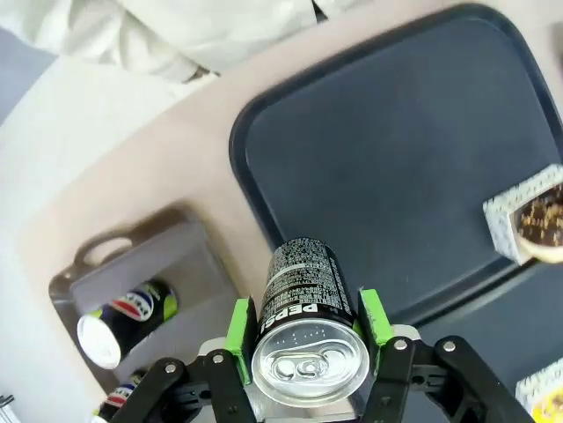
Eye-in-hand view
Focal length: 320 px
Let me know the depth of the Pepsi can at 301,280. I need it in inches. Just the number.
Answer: 5.7
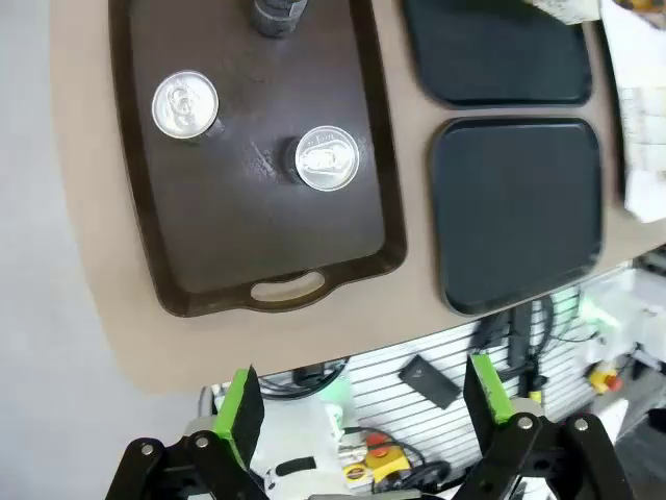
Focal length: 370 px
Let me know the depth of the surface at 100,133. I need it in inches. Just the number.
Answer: 13.1
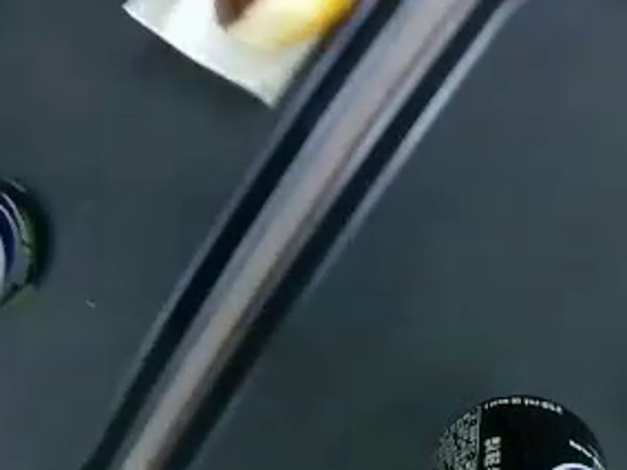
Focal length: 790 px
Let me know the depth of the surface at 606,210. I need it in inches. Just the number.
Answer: 11.6
